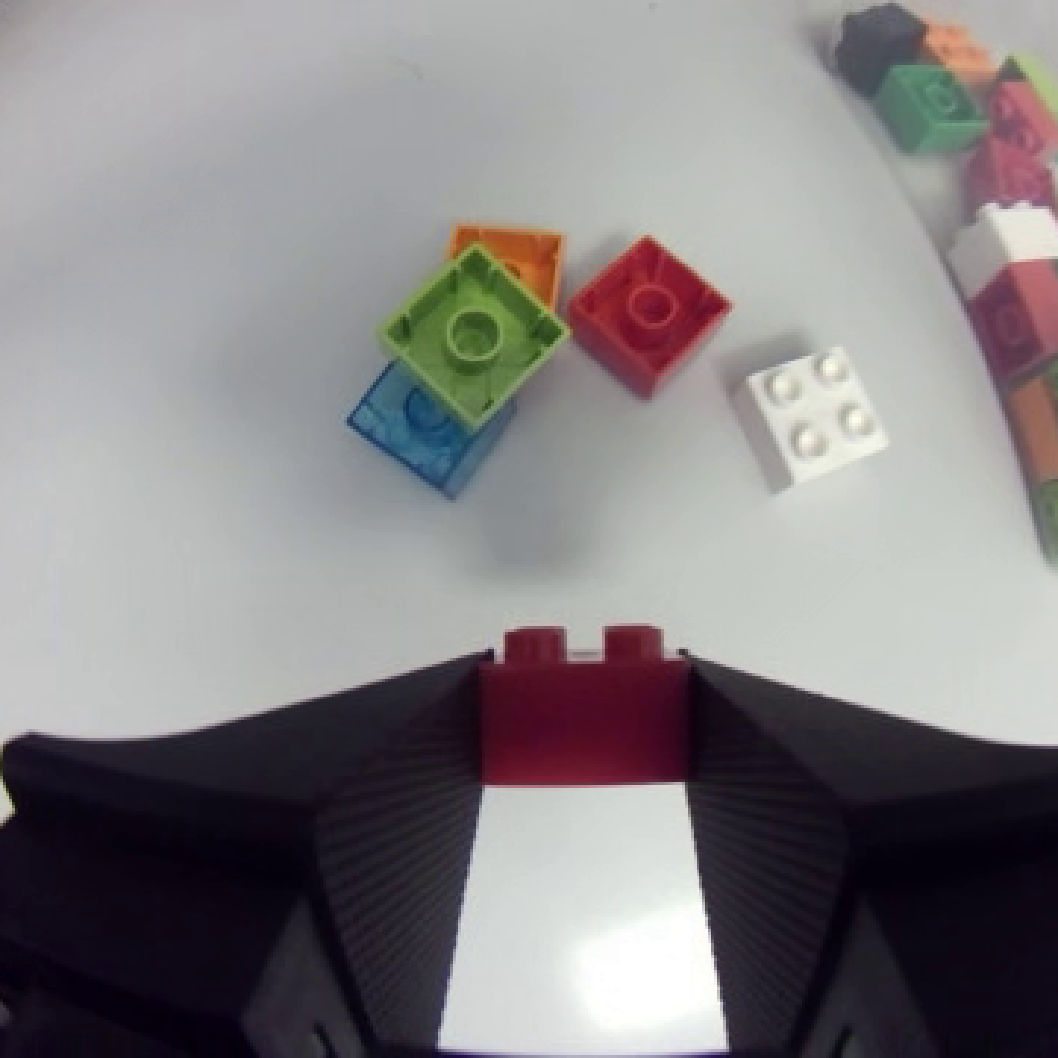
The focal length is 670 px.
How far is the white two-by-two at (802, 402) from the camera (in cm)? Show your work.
Actual size ≈ 3.1 cm
Endpoints: (783, 362), (834, 468)
Size in the image = √((834 - 783)² + (468 - 362)²) = 118 px
Depth = focal length × actual size / size in the image = 670 × 3.1 / 118 = 17.6 cm
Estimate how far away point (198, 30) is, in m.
0.216
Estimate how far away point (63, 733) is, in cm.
16.1
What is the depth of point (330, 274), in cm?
19.3
